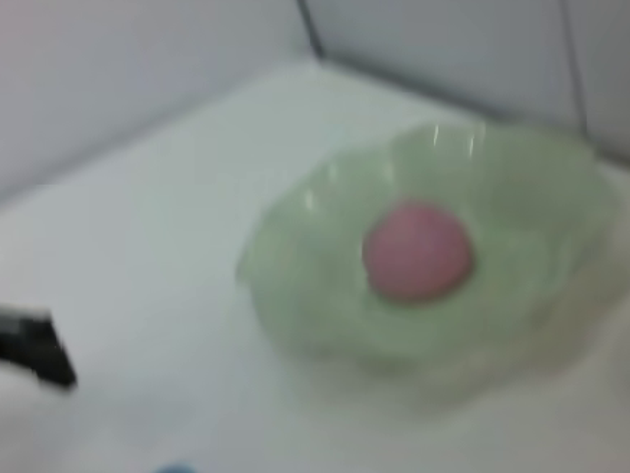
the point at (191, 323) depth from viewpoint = 58.1 centimeters
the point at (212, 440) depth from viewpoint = 47.9 centimeters
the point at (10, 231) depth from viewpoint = 79.3 centimeters
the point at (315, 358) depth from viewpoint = 51.1 centimeters
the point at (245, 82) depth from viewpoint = 92.4 centimeters
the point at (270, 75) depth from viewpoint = 91.9 centimeters
